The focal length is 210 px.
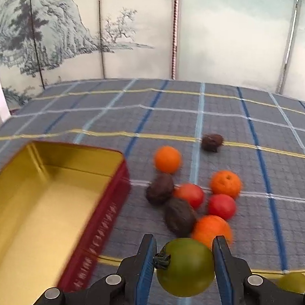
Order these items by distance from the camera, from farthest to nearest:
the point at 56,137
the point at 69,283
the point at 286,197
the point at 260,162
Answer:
the point at 56,137, the point at 260,162, the point at 286,197, the point at 69,283

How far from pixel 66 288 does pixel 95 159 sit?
0.16 m

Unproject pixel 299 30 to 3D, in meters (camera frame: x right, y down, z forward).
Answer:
(0.579, -0.562, 0.604)

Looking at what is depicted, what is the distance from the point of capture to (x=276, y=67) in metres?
0.75

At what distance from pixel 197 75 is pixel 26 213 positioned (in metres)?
0.86

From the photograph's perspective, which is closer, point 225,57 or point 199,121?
point 199,121

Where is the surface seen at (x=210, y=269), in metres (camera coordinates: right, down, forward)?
(0.031, 0.063, 0.097)

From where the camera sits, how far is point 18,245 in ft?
0.65

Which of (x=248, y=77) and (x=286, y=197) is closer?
(x=286, y=197)

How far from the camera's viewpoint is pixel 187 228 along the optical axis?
18.2 cm

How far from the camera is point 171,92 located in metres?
0.52

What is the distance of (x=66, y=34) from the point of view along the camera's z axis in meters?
1.05

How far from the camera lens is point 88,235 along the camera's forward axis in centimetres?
16.5

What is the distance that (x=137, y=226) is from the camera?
21.4cm

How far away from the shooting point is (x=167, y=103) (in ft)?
1.51

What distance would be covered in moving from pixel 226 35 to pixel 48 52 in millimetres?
1072

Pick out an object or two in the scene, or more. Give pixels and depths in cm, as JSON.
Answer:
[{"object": "green tomato", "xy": [185, 268], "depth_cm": 9.4}]

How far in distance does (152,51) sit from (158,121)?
0.67 meters
